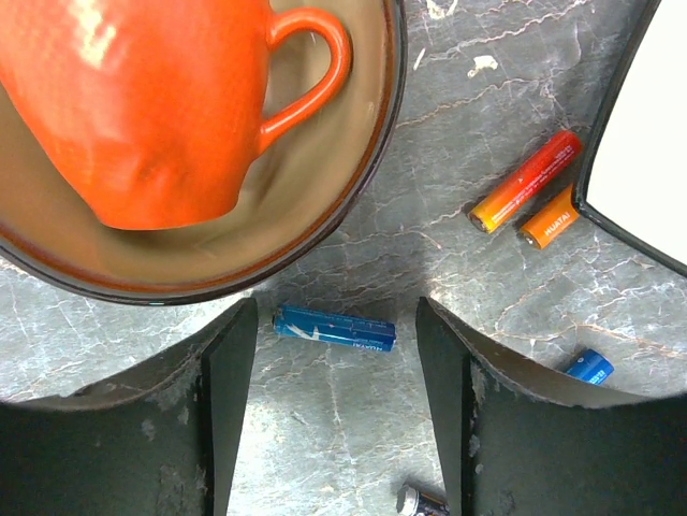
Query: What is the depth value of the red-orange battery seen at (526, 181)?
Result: about 140 mm
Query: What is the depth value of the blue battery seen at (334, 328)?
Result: about 146 mm
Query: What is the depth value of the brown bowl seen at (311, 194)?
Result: about 104 mm
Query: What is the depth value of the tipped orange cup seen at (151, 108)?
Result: about 88 mm
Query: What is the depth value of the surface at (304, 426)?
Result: about 156 mm
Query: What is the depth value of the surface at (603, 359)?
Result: about 145 mm
